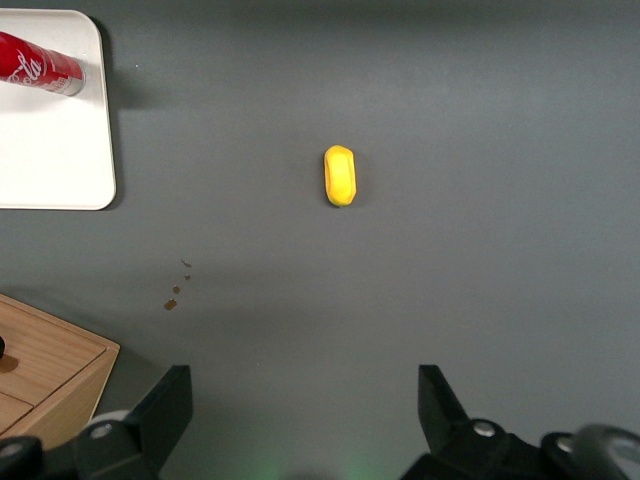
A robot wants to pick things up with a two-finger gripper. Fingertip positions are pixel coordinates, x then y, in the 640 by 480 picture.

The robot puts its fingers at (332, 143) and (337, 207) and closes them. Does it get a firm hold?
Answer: Yes

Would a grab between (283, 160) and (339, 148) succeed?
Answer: No

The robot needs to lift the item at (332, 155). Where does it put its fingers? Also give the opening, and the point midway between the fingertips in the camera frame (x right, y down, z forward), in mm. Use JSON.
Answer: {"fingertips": [[318, 176], [360, 174]], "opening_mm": 60, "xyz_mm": [21, -92, 547]}

